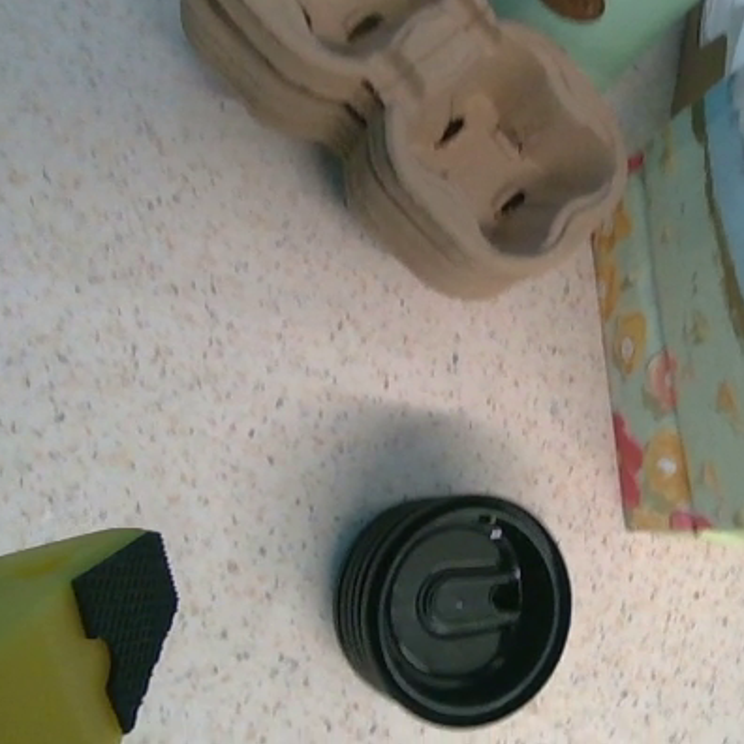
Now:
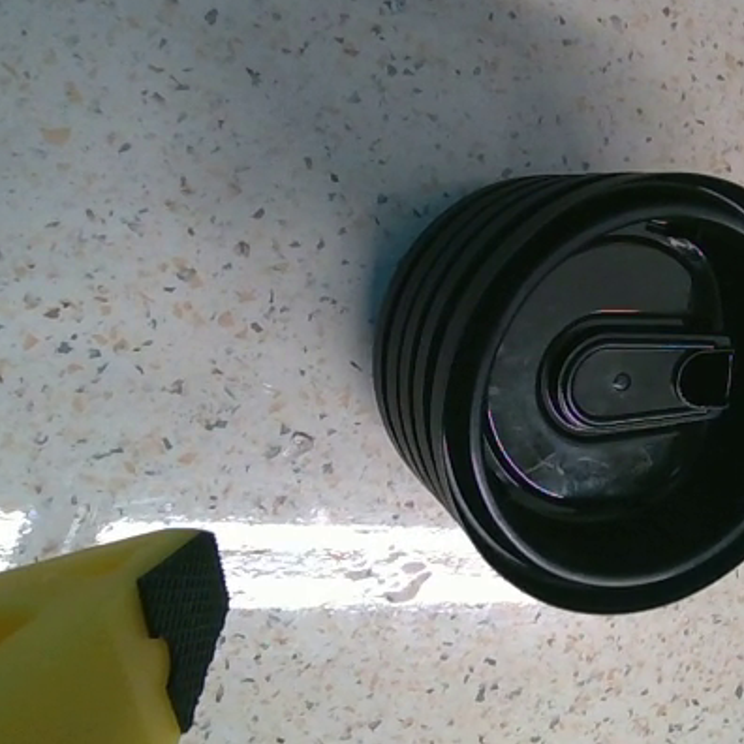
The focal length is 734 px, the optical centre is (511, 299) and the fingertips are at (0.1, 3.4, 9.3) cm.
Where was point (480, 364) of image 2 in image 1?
[382, 589]
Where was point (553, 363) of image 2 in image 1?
[424, 594]
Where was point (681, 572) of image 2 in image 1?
[497, 705]
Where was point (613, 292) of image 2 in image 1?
[454, 555]
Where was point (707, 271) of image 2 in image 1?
[503, 541]
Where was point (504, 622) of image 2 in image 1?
out of view
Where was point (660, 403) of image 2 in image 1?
[483, 612]
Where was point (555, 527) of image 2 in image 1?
[428, 685]
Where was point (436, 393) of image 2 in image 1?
[362, 609]
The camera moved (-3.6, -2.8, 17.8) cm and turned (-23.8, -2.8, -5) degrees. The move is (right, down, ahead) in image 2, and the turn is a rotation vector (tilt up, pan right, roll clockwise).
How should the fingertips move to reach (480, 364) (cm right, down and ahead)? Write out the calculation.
In image 1: (382, 589)
Lens distortion: small
With the camera's turn undone = (382, 589) rotated by (23.8, 2.8, 5) degrees = (416, 260)
Parallax in y = 260 - 364 = -104 px
Pixels from centre = 260 - 299 = -39 px
Depth = (focal length * move down - pixels from centre * move ahead) / parallax = (734 * (-2.8) - (-39) * 17.8) / (-104) = (-2055.2 - (-694.2)) / (-104) = -1361 / (-104) = 13.1 cm
Right of the camera = (x - centre x) * depth / focal length = (480 - 511) * 13.1 / 734 = -0.6 cm
Down from the camera = (y - centre y) * depth / focal length = (364 - 299) * 13.1 / 734 = 1.2 cm
From the fingertips = (right, down, depth) - fingertips = (-0.6, 1.2, 13.1) - (0.1, 3.4, 9.3) = (-0.7, -2.2, 3.8) cm
Between the fingers? no
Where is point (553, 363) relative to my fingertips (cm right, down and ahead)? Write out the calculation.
In image 1: (424, 594)
Lens distortion: small
With the camera's turn undone = (424, 594) rotated by (23.8, 2.8, 5) degrees = (455, 268)
Parallax in x = 455 - 553 = -98 px
Pixels from centre = 455 - 511 = -56 px
Depth = (focal length * move right - pixels from centre * move ahead) / parallax = (734 * (-3.6) - (-56) * 17.8) / (-98) = (-2642.4 - (-996.8)) / (-98) = -1645.6 / (-98) = 16.8 cm
Right of the camera = (x - centre x) * depth / focal length = (553 - 511) * 16.8 / 734 = 1.0 cm
Down from the camera = (y - centre y) * depth / focal length = (363 - 299) * 16.8 / 734 = 1.5 cm
From the fingertips = (right, down, depth) - fingertips = (1.0, 1.5, 16.8) - (0.1, 3.4, 9.3) = (0.9, -1.9, 7.5) cm
Between the fingers? no
